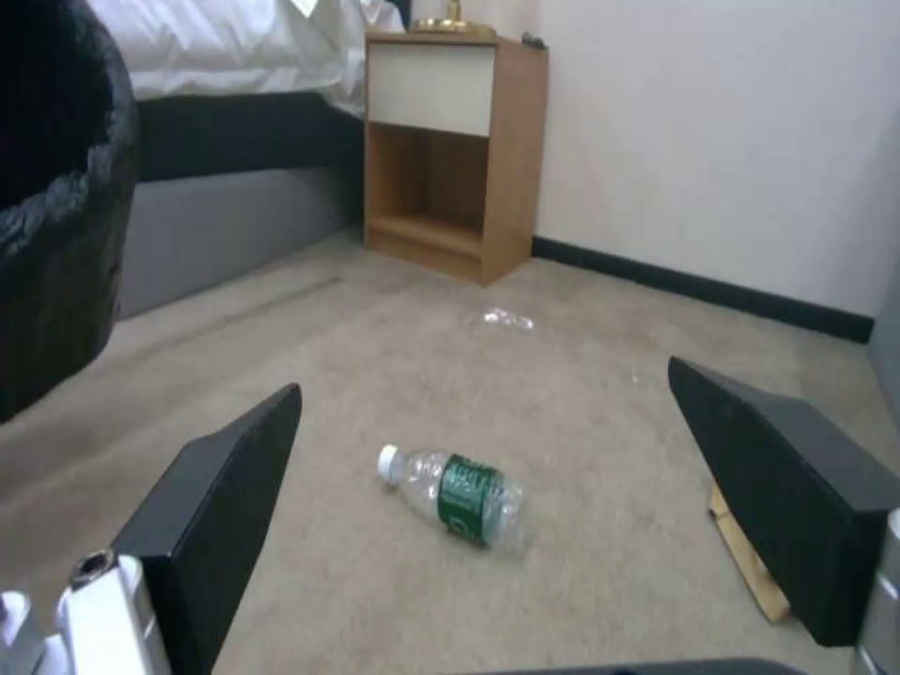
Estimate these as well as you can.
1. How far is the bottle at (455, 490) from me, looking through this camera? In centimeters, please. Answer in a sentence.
Along the camera's viewing axis, the bottle at (455, 490) is 48.6cm out.
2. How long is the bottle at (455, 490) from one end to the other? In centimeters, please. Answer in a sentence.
The maximum extent of the bottle at (455, 490) is roughly 17.3cm.
